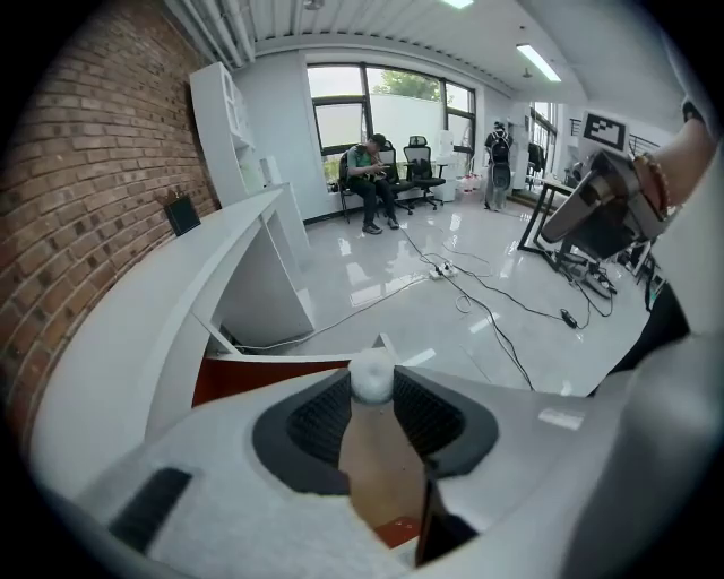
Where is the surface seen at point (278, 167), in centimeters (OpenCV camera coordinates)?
(-125.7, -165.6, 196.0)

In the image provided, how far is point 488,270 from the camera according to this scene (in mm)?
1247

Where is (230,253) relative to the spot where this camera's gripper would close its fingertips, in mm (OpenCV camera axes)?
(-293, -119, 183)

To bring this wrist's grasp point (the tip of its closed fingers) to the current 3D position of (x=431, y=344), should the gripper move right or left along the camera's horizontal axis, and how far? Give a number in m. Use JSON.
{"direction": "right", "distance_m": 0.321}

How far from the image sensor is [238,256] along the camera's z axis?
335mm

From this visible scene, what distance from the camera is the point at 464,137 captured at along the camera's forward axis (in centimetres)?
284.9

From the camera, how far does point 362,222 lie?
2389 mm

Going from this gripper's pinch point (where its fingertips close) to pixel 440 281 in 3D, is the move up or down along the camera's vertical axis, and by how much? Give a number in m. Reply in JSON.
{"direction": "up", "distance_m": 0.086}

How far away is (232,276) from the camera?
2.046 feet

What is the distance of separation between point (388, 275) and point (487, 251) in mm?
1063

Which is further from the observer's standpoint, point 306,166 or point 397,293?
point 306,166

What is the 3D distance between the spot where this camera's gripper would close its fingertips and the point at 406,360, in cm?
76.2

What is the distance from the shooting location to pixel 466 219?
7.180ft

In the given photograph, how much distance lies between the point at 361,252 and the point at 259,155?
202.1cm

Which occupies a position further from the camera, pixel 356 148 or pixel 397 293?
pixel 356 148

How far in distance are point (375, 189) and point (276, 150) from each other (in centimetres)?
151.3

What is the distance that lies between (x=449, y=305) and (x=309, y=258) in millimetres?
1310

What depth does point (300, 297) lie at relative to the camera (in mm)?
1104

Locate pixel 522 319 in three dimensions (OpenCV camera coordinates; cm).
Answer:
(96.5, 21.5, 84.8)

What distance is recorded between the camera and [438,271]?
1.243m

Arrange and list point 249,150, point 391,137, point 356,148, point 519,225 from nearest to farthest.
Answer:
point 249,150, point 356,148, point 519,225, point 391,137

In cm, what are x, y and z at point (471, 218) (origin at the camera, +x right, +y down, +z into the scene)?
(151.5, -98.4, 220.4)

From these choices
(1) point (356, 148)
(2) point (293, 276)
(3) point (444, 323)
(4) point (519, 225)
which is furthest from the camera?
(4) point (519, 225)

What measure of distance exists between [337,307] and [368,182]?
159.8 centimetres

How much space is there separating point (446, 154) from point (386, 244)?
8.032 feet

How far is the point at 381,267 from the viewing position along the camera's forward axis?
142.9 cm

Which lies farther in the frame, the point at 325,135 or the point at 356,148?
the point at 325,135
